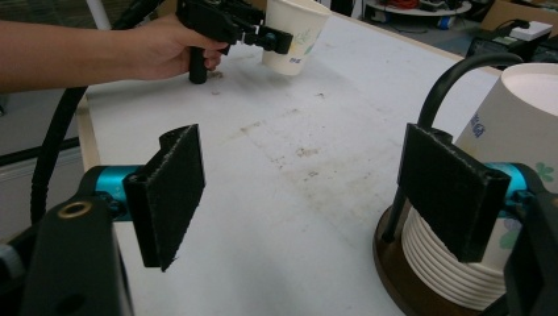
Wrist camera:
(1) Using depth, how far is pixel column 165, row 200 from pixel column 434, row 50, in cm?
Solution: 53.0
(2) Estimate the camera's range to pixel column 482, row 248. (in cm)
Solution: 7.7
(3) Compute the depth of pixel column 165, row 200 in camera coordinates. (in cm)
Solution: 7.7
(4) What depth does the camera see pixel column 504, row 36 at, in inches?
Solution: 53.7
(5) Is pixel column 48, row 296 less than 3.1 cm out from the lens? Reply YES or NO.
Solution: NO
